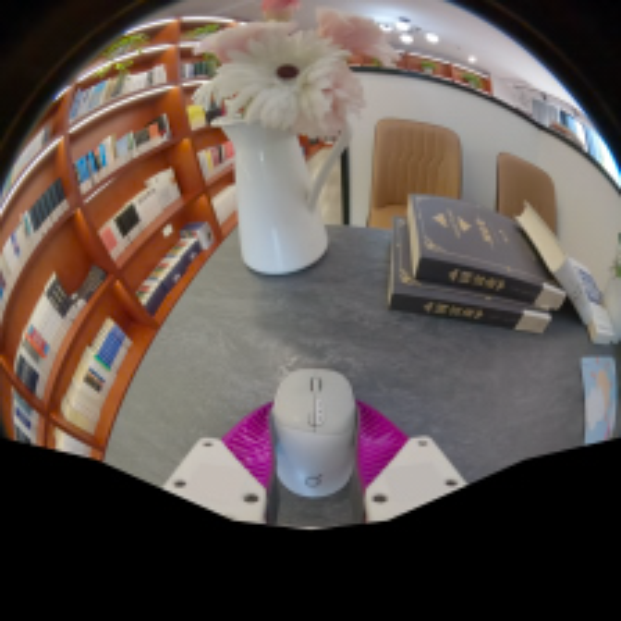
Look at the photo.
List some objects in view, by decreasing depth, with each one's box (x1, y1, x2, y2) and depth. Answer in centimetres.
black hardcover book: [114, 202, 139, 236]; 95.7 cm
tan leather chair: [369, 119, 460, 230]; 83.8 cm
white pitcher vase: [213, 116, 352, 274]; 27.6 cm
black hardcover book: [388, 219, 552, 333]; 23.7 cm
black hardcover book: [408, 194, 566, 310]; 22.9 cm

